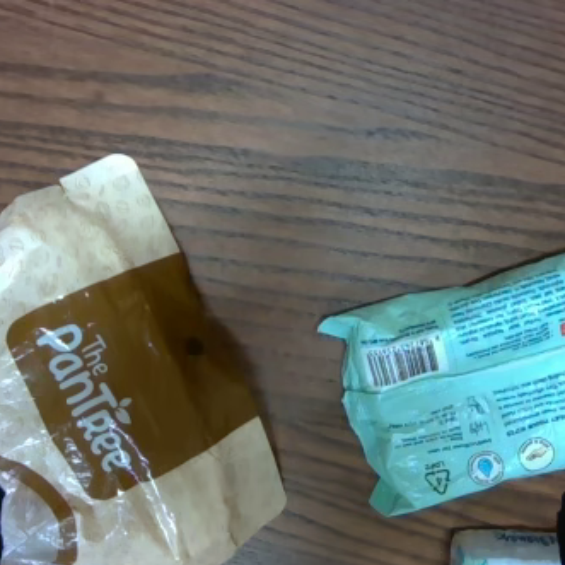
Along where the gripper points, the separation between its tips and the mint-green packet @ 524,372 is 9.5 centimeters.
The barcode @ 403,361 lies to the gripper's right.
Depth-wise, along the approach, the barcode @ 403,361 lies in front of the fingers by 9.6 centimeters.
The approach-axis offset between the TCP and the snack bag @ 46,378 is 8.2 centimeters.
With respect to the fingers, the mint-green packet @ 524,372 is located on the right.
Centering the tool tip on the snack bag @ 46,378 calls for a sideways translation of 8.1 centimeters left.
